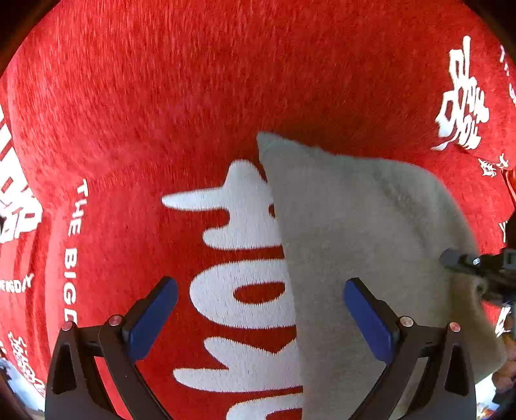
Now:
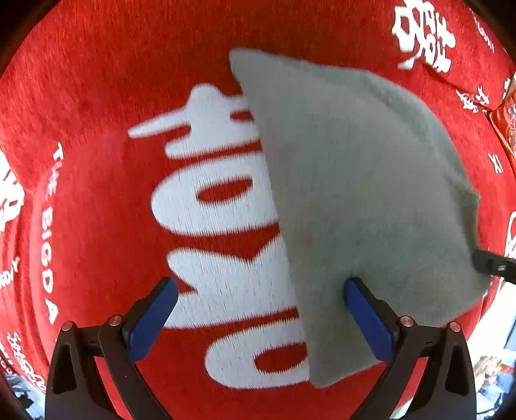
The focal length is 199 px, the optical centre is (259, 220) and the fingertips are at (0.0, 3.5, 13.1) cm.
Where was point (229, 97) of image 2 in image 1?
[267, 182]
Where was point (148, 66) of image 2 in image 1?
[188, 134]
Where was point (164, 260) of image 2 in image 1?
[201, 342]
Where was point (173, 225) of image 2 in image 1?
[211, 315]
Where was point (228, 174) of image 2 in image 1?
[264, 277]
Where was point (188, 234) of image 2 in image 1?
[224, 325]
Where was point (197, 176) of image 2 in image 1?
[235, 273]
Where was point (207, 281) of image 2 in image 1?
[237, 363]
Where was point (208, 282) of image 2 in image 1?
[238, 364]
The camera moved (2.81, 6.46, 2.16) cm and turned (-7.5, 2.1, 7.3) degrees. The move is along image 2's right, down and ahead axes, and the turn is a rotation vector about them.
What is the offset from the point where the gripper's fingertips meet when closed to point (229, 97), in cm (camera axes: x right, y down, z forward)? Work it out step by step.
Same point in image 1: (267, 182)
Lens distortion: too large to triangulate
Estimated depth ≈ 18.5 cm
Right of the camera ≈ -3.3 cm
Down from the camera ≈ -13.4 cm
Offset = (right, down, depth) - fingertips = (-3.3, -13.4, 18.5) - (0.0, 3.5, 13.1) = (-3.3, -16.9, 5.4) cm
Between the fingers? no
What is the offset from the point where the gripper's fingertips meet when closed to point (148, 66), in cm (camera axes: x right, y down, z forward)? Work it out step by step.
Same point in image 1: (188, 134)
Lens distortion: too large to triangulate
Estimated depth ≈ 13.7 cm
Right of the camera ≈ -11.6 cm
Down from the camera ≈ -16.1 cm
Offset = (right, down, depth) - fingertips = (-11.6, -16.1, 13.7) - (0.0, 3.5, 13.1) = (-11.6, -19.6, 0.6) cm
Between the fingers? no
